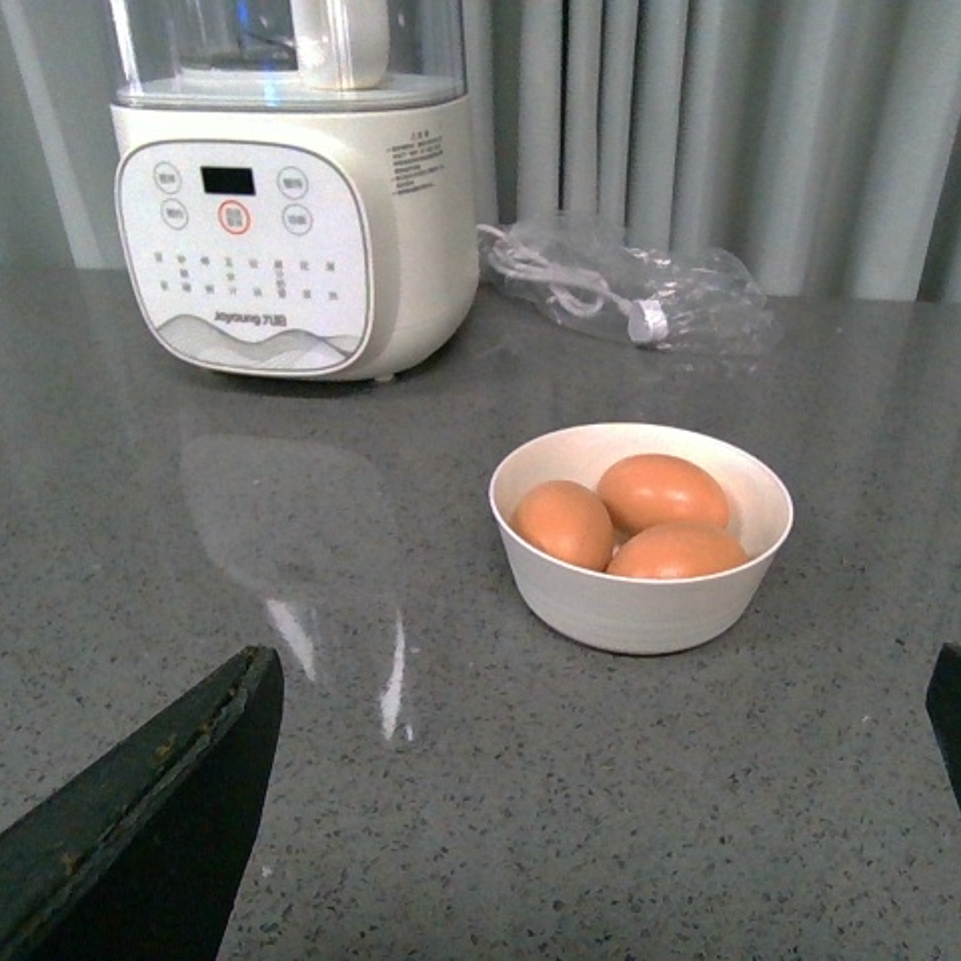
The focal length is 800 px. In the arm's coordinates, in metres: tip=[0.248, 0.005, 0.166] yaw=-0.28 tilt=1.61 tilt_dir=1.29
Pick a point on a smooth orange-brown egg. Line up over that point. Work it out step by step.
Smooth orange-brown egg: pixel (647, 489)
Spot straight below the gripper: below the picture
Gap right in the picture ≈ 0.040 m
Gap up in the picture ≈ 0.220 m
Picture right, in the arm's axes = (cos(yaw), sin(yaw)) = (cos(-0.28), sin(-0.28)) = (0.961, -0.276)
Picture up, in the arm's axes = (-sin(yaw), cos(yaw)) = (0.276, 0.961)
Move = gap right × picture right + gap up × picture up = 0.040 × (0.961, -0.276) + 0.220 × (0.276, 0.961) = (0.099, 0.200) m
Goal = tip + move = (0.248, 0.005) + (0.099, 0.200) = (0.347, 0.205) m
Length of the move = √(0.099² + 0.200²) = 0.223 m
Lined up already (within 0.02 m)? 0.223 ≥ 0.02, so no
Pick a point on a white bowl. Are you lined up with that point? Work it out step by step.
White bowl: pixel (619, 615)
Spot straight below the gripper: below the picture
Gap right in the picture ≈ 0.022 m
Gap up in the picture ≈ 0.150 m
Picture right, in the arm's axes = (cos(yaw), sin(yaw)) = (cos(-0.28), sin(-0.28)) = (0.961, -0.276)
Picture up, in the arm's axes = (-sin(yaw), cos(yaw)) = (0.276, 0.961)
Move = gap right × picture right + gap up × picture up = 0.022 × (0.961, -0.276) + 0.150 × (0.276, 0.961) = (0.063, 0.138) m
Goal = tip + move = (0.248, 0.005) + (0.063, 0.138) = (0.311, 0.143) m
Length of the move = √(0.063² + 0.138²) = 0.152 m
Lined up (within 0.02 m)? 0.152 ≥ 0.02, so no
